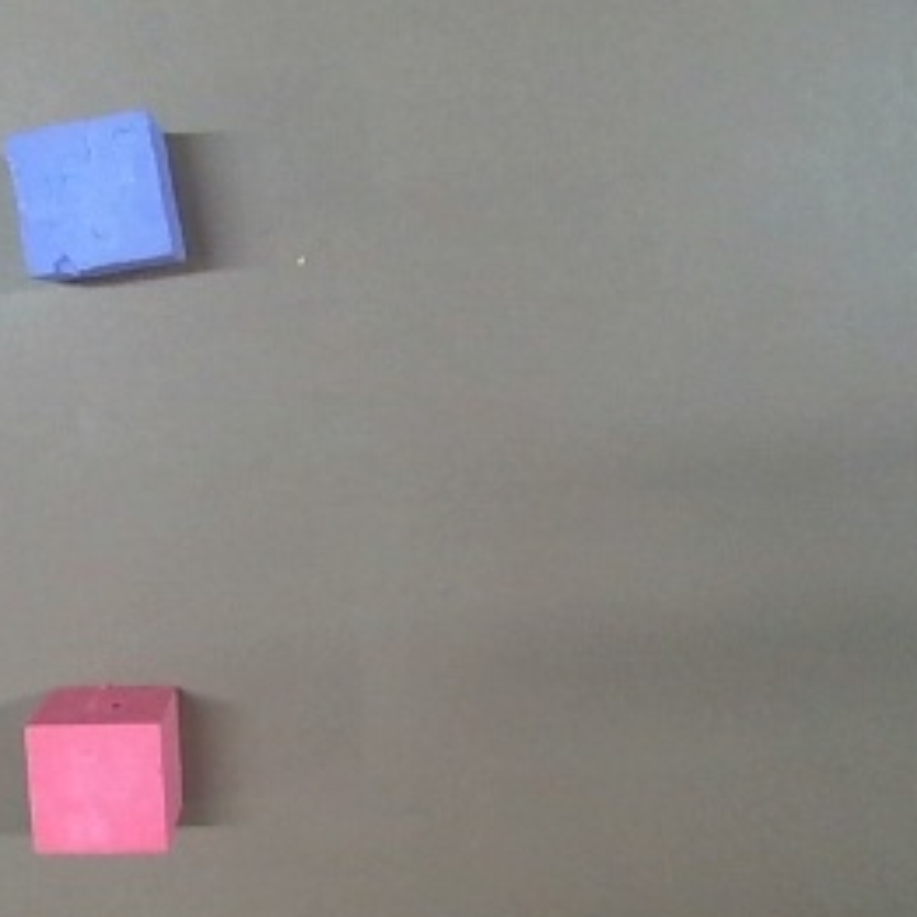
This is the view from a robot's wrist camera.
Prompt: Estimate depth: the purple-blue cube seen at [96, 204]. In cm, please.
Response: 55.7 cm

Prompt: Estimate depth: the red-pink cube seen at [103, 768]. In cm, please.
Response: 59.4 cm

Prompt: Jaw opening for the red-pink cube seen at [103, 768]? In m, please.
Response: 0.069 m

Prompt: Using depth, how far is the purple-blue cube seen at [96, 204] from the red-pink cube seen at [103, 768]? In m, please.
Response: 0.241 m

